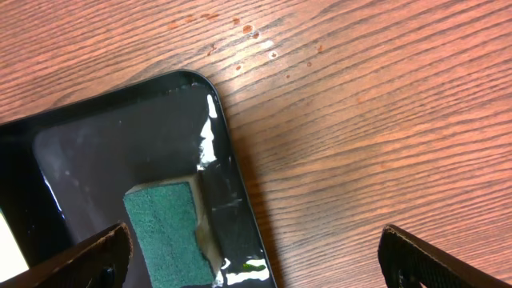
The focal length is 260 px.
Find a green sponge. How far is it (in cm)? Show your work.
Location: (158, 202)
Endpoints: (139, 243), (195, 229)
Apparent span = sqrt((195 - 139)^2 + (243 - 229)^2) = 58 px
True span: about 4.8 cm
Depth = focal length * true span / apparent span = 260 * 4.8 / 58 = 21.5 cm
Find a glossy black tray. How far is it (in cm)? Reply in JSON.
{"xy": [142, 134], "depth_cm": 22.2}
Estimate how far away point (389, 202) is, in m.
0.232
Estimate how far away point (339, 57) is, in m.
0.212
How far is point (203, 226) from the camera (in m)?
0.223
